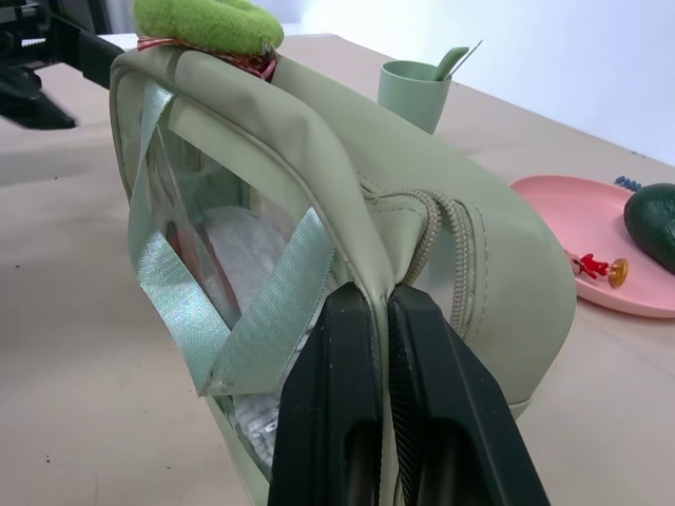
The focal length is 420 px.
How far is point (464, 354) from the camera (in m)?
0.072
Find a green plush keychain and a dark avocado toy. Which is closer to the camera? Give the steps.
Green plush keychain: at (216, 25), depth ≈ 17.3 cm
Dark avocado toy: at (650, 208), depth ≈ 35.2 cm
Depths: 17.3 < 35.2
Closer to the camera: green plush keychain
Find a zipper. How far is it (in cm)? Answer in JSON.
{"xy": [439, 205], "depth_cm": 11.2}
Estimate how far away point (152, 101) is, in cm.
18.9
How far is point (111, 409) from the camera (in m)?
0.220
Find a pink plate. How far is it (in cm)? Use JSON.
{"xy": [582, 210], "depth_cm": 41.5}
